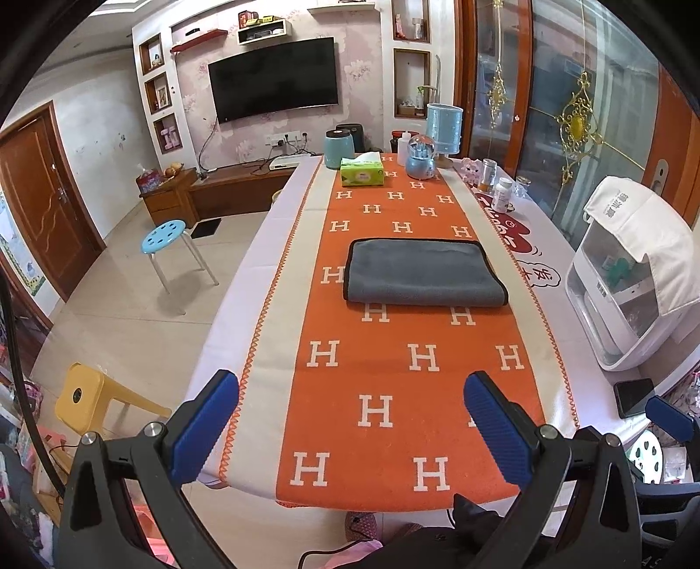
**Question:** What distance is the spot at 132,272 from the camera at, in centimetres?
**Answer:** 181.8 centimetres

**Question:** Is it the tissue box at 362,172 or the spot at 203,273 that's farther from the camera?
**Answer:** the spot at 203,273

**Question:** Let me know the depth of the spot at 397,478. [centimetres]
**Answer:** 26.9 centimetres

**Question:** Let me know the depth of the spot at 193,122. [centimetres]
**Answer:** 184.9 centimetres

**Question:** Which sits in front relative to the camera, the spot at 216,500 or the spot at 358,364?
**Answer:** the spot at 358,364

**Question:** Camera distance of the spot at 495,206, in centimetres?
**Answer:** 67.8 centimetres

